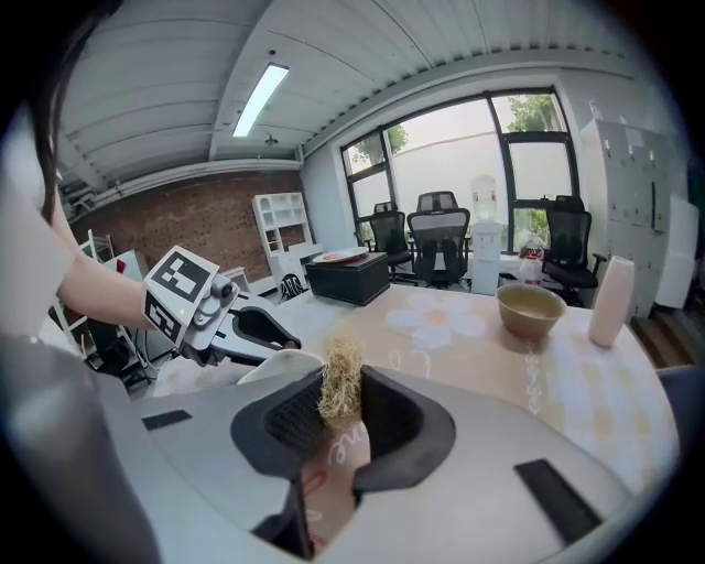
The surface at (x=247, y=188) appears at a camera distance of 2.5 meters.
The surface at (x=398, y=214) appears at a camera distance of 2.2 meters.
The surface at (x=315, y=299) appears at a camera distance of 0.5 meters.
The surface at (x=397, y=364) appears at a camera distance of 0.2 meters.
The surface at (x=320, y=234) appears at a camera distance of 3.5 meters.
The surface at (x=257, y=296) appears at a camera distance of 0.2 meters.
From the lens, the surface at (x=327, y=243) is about 3.5 meters away.
